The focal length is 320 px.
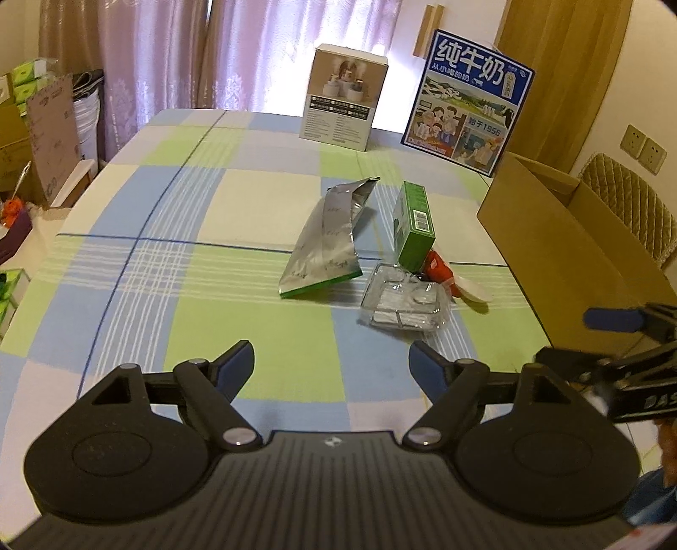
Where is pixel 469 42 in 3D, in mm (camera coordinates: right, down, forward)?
(274, -449, 470)

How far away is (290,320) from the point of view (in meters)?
0.29

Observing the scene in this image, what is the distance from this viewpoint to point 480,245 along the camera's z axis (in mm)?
440

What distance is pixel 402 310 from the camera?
28.4 centimetres

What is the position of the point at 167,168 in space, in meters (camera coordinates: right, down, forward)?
(-0.257, -0.154, 0.429)

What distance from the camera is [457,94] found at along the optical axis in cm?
55.3

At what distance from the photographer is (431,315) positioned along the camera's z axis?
0.921 feet

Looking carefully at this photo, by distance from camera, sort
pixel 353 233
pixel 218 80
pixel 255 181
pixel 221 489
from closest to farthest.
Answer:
pixel 221 489
pixel 353 233
pixel 255 181
pixel 218 80

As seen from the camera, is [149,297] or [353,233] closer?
[149,297]

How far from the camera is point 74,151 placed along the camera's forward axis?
3.082 feet

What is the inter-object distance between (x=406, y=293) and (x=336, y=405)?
126 millimetres

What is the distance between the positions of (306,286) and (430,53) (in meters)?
0.55

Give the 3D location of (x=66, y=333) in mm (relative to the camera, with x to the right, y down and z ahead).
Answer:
(-249, 63, 213)

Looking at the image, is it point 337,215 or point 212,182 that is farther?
point 212,182

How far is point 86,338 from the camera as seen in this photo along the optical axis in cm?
21.8

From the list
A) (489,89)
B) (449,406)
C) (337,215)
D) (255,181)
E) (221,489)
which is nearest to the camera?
(221,489)

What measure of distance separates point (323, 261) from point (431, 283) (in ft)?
0.36

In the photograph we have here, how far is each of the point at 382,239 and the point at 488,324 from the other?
170 mm

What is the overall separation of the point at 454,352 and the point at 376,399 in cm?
10.1

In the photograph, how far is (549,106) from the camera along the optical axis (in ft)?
2.22

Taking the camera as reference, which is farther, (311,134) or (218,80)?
(218,80)

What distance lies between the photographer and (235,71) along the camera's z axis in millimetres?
1218

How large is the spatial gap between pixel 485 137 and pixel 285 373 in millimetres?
631
